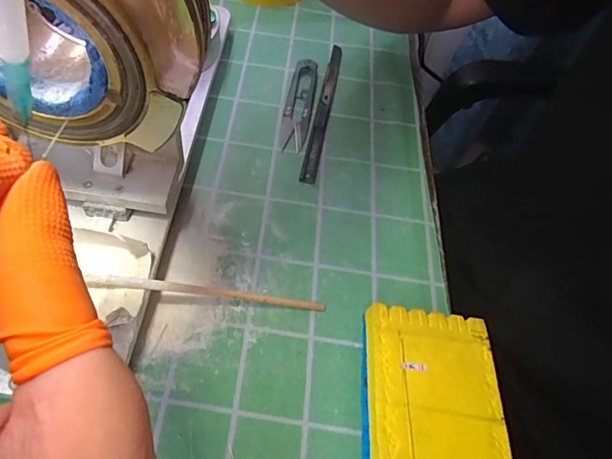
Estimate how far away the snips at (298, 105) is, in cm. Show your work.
Edge pixels: (312, 60), (295, 152)
Real span ≈ 7.9 cm
Span in the image = √((312 − 295)² + (152 − 60)²) = 94 px
Focal length ≈ 440 px
Depth = focal length × real span / span in the image = 440 × 7.9 / 94 = 37.0 cm
